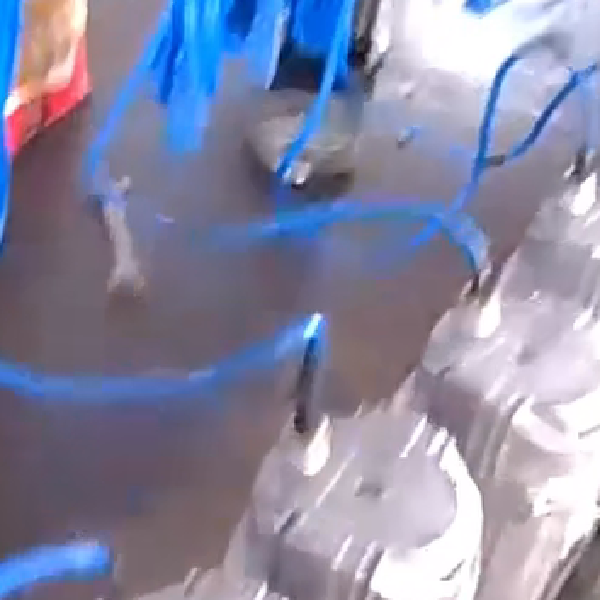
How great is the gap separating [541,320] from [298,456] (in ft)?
0.71

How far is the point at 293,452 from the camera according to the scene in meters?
0.61

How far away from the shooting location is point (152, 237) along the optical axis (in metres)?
1.25

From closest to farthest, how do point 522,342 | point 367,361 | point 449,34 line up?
point 522,342 → point 367,361 → point 449,34

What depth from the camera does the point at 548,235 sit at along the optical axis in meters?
0.87

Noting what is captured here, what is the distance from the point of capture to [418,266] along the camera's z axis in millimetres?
1271

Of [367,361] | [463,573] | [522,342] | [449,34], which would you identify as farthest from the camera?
[449,34]

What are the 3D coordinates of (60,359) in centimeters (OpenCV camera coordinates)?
(-31.6, 7.8, 144.4)

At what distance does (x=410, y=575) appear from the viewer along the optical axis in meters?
0.61

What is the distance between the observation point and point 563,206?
0.87 metres

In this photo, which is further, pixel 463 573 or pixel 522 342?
pixel 522 342

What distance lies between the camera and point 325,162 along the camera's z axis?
54.61 inches

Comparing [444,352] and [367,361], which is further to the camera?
[367,361]

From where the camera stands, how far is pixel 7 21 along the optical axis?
2.130 ft

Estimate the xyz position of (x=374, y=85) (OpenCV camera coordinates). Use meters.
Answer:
(0.110, -0.321, 1.671)

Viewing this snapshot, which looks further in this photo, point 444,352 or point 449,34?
point 449,34

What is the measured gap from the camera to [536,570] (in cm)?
77.2

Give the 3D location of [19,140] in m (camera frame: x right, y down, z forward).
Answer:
(-0.357, -0.204, 1.385)

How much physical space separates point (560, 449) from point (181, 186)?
0.68 m

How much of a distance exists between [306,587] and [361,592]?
0.03m

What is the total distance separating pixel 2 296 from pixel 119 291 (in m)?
0.30

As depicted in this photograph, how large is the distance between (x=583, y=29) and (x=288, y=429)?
4.621ft

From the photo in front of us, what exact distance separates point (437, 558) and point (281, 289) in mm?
697
